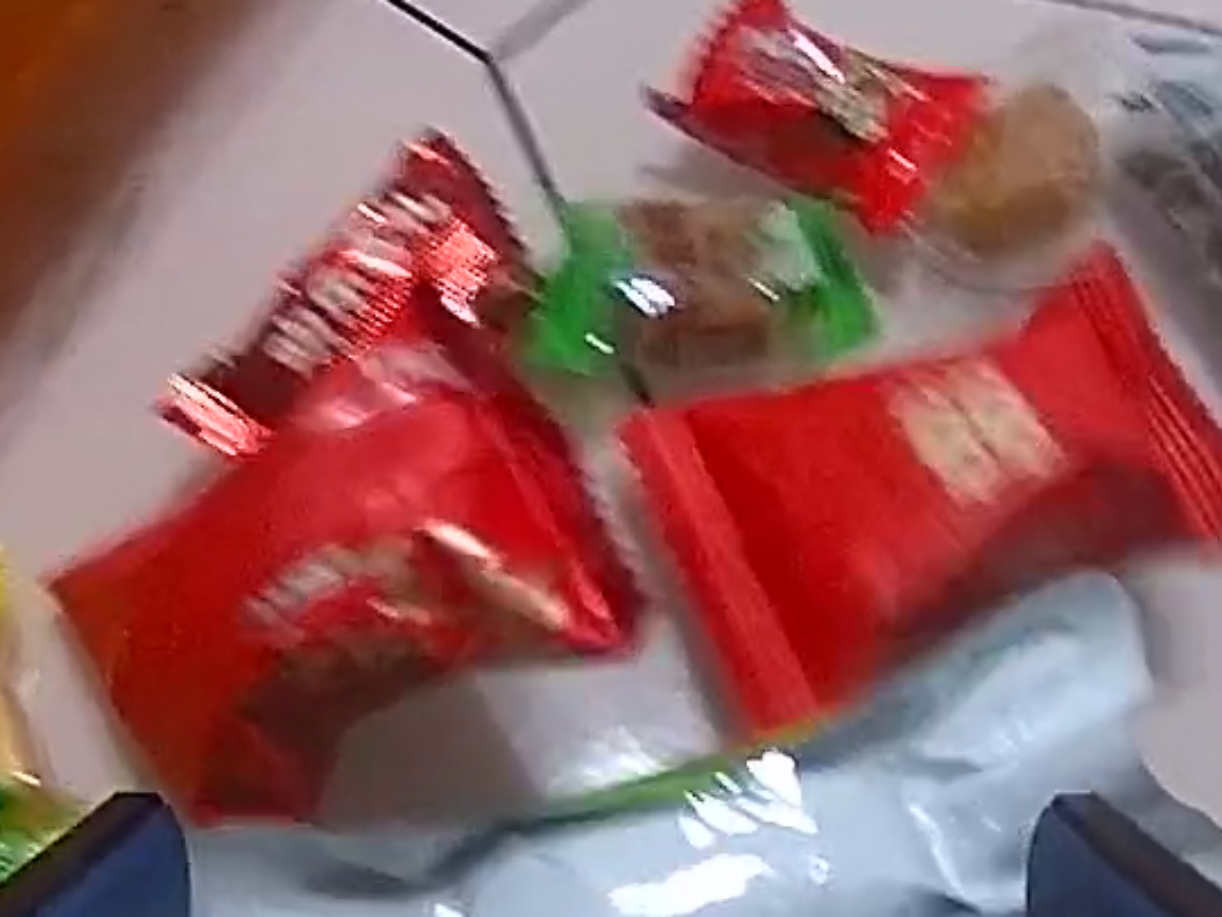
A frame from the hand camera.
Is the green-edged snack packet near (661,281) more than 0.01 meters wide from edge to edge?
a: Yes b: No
a
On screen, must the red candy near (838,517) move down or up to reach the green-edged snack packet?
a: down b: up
b
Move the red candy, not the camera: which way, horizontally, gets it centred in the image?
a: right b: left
b
